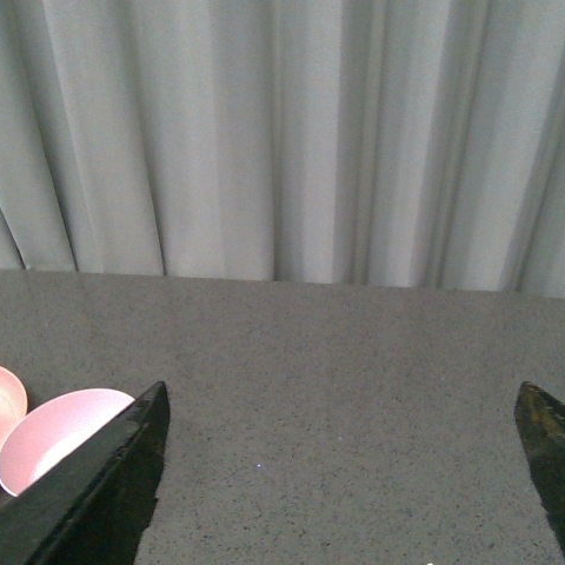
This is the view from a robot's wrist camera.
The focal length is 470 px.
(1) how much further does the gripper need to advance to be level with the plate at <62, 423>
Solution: That'd be 9.6 inches.
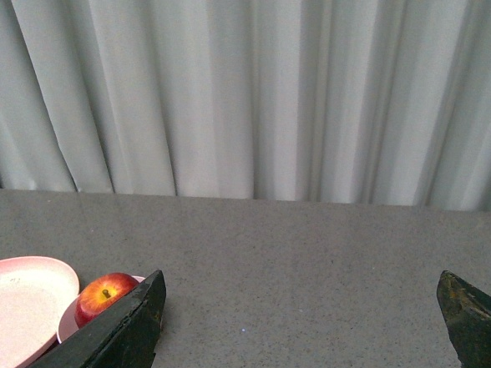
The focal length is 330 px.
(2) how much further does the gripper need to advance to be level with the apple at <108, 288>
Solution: That'd be 7.9 inches.
